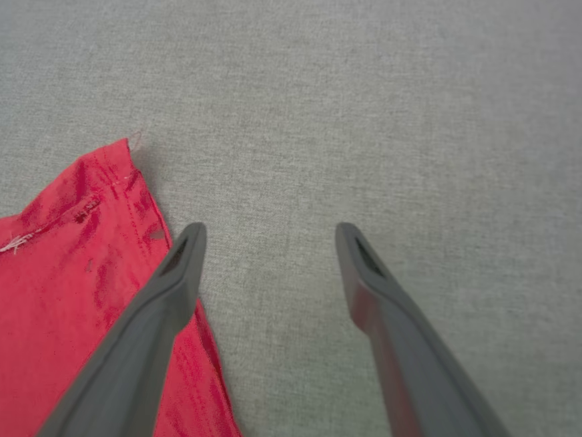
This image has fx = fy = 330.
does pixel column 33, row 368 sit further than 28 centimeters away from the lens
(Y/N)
N

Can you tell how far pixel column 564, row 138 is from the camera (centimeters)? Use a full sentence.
From where the picture was taken, pixel column 564, row 138 is about 18.1 centimeters away.

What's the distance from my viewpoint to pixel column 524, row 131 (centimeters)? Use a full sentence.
The estimated depth of pixel column 524, row 131 from the camera is 18.3 centimeters.

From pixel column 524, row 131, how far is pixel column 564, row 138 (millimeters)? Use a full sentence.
The 3D distance between pixel column 524, row 131 and pixel column 564, row 138 comes to 21 millimeters.

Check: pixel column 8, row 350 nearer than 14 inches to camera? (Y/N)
Y

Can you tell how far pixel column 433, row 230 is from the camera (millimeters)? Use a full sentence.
The depth of pixel column 433, row 230 is 165 millimeters.

